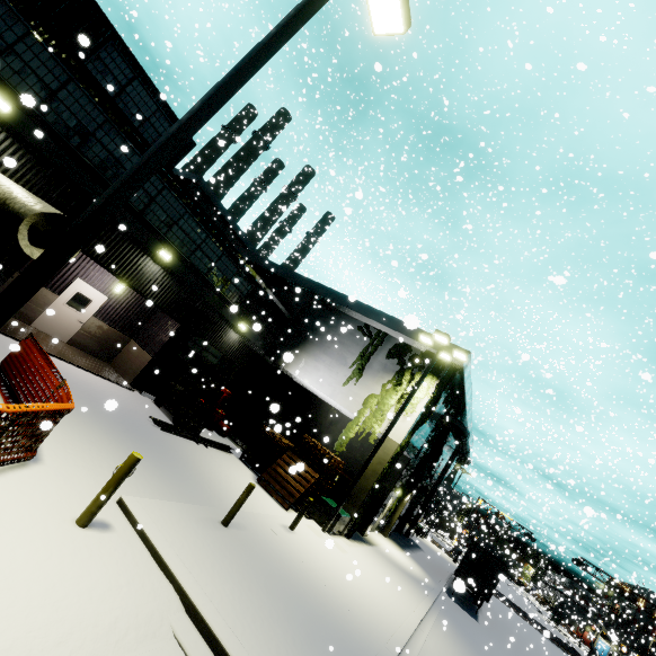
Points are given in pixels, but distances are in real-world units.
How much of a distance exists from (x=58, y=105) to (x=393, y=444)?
699 inches

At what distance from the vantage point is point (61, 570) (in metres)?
4.79

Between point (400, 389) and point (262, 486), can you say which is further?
point (400, 389)

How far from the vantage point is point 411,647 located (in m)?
10.4

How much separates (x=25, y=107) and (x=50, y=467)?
9.89 m

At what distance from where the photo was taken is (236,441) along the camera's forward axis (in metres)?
20.5

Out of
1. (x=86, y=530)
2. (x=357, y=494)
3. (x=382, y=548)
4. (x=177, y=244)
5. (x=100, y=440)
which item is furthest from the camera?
(x=382, y=548)

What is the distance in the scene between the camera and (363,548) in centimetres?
1695

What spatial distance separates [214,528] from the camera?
28.0ft

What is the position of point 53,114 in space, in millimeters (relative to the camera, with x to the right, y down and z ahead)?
(-8013, -6223, 10877)

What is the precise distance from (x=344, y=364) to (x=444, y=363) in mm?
5692

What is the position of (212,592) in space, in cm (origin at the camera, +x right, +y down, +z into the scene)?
(-200, 463, 621)

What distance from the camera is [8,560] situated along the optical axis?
14.5 feet

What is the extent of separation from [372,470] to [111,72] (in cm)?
1963

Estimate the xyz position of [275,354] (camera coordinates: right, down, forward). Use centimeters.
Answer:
(-329, 177, 2310)

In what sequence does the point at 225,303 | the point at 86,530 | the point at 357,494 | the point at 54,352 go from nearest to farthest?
the point at 86,530 → the point at 54,352 → the point at 357,494 → the point at 225,303

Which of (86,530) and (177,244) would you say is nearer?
(86,530)

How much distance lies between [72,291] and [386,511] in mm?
21409

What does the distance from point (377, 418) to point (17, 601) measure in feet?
52.2

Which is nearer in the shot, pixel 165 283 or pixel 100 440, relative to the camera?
pixel 100 440

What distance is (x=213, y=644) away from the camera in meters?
5.30

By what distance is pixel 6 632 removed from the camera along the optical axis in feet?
12.0

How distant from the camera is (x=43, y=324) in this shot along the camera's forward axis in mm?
14440
